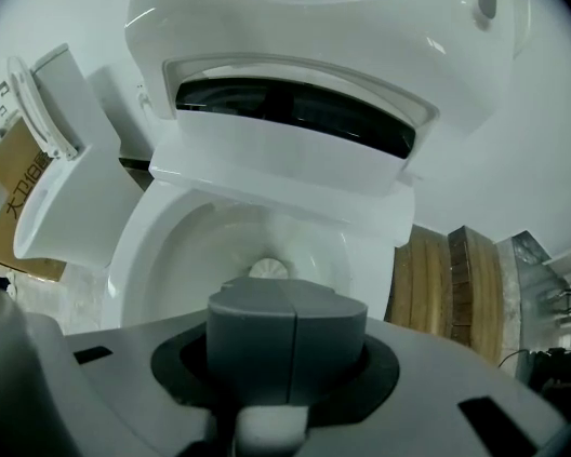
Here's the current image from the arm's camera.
Find the depth of the point at (411, 314). Answer in inches. Reply in plain English. Answer: Looks like 18.2 inches.
Report the depth value at the point at (340, 184). Answer in inches. Reply in plain English. Answer: That's 7.5 inches.
Estimate the true distance between the point at (340, 184) and the point at (186, 285). Answer in inches. Reply in plain English. Answer: roughly 13.2 inches
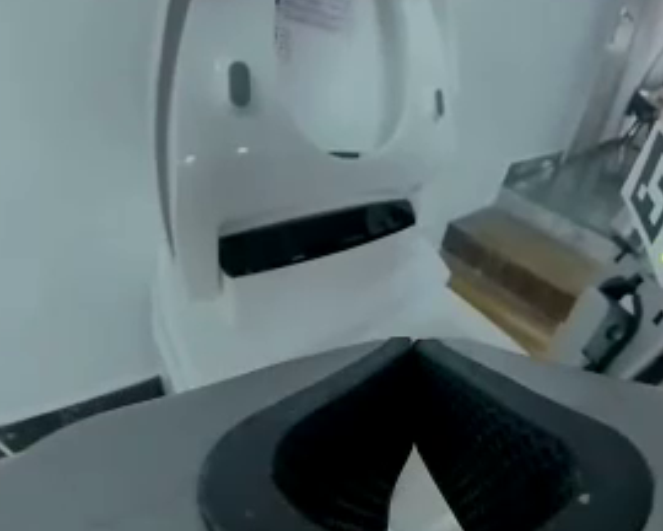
Find the depth of the point at (497, 232). Answer in inches. Reply in plain English. Answer: Looks like 49.0 inches.
Report the depth value at the point at (649, 185). Answer in inches. Reply in plain English. Answer: That's 6.4 inches.
Estimate the true distance between the point at (227, 92) and the point at (293, 202). Answer in inches. Reply in plain English. Answer: roughly 5.3 inches
